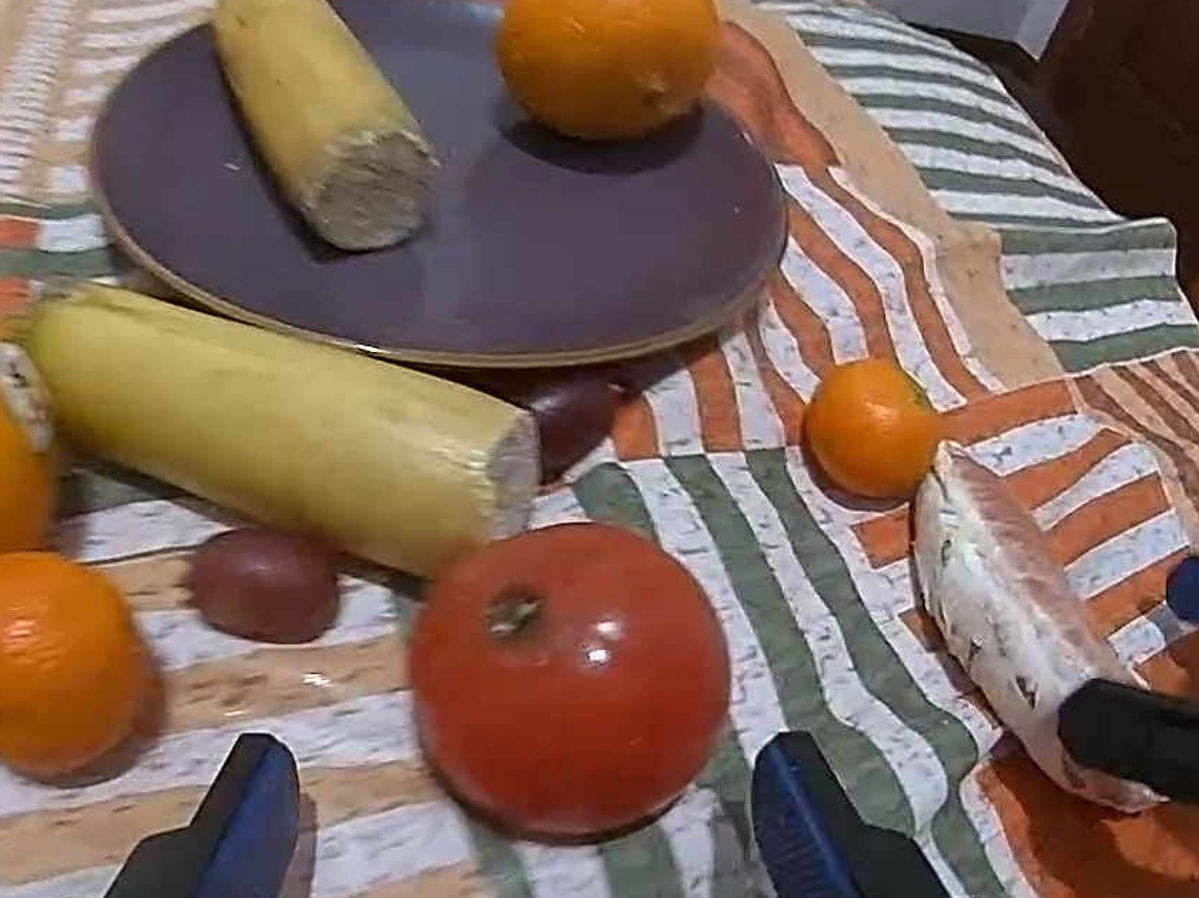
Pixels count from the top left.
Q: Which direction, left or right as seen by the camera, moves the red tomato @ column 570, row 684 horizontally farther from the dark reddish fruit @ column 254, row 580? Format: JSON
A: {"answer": "right"}
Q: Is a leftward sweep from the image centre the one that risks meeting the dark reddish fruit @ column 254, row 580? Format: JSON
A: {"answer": "yes"}
